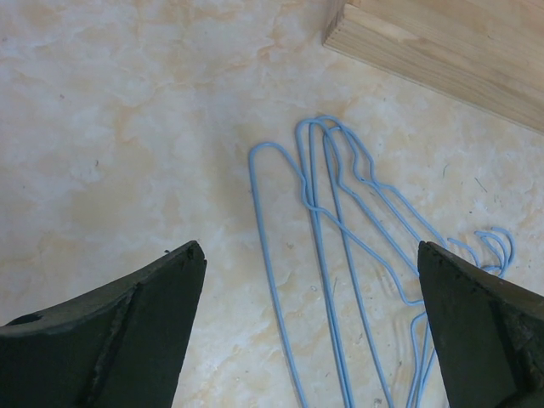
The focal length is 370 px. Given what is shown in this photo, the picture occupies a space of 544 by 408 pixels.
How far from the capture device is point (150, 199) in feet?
1.052

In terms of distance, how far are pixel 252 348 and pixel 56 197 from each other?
20.1 centimetres

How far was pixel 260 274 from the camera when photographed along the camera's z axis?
1.100ft

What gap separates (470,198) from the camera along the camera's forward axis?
1.345 ft

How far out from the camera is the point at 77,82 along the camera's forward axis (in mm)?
320

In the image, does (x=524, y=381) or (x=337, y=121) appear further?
(x=337, y=121)

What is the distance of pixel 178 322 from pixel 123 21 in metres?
0.309

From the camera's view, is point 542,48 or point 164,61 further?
point 542,48

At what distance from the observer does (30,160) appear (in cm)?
30.3

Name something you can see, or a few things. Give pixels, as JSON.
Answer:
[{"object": "blue hangers", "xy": [349, 256]}]

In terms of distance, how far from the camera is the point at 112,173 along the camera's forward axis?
316 mm

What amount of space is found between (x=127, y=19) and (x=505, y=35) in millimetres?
460

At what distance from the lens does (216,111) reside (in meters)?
0.346

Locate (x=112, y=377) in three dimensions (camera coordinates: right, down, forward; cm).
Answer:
(-3.5, 3.9, 8.5)

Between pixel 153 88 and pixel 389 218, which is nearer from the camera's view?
pixel 153 88

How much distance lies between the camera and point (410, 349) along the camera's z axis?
36.3 cm

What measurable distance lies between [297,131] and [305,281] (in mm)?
146

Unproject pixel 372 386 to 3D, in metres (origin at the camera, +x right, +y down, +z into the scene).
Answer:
(0.098, 0.178, 0.347)
